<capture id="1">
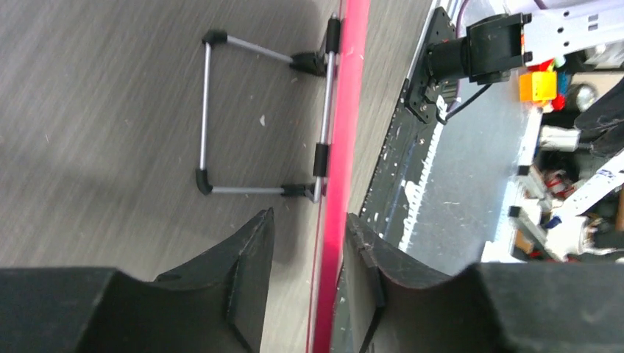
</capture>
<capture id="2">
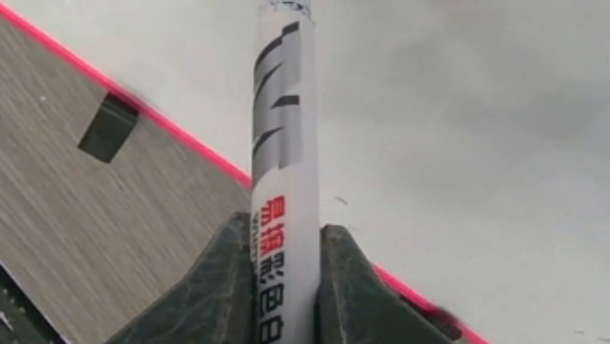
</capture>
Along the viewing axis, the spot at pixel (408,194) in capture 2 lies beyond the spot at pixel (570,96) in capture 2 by 6.8 cm.
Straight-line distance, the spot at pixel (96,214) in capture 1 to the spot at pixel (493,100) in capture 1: 75.8 cm.
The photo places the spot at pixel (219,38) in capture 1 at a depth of 30.4 cm.
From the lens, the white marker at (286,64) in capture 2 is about 12.0 cm away.
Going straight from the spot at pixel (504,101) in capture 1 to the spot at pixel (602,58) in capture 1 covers 98.7 cm.
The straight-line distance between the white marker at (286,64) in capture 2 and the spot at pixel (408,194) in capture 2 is 11.5 cm.
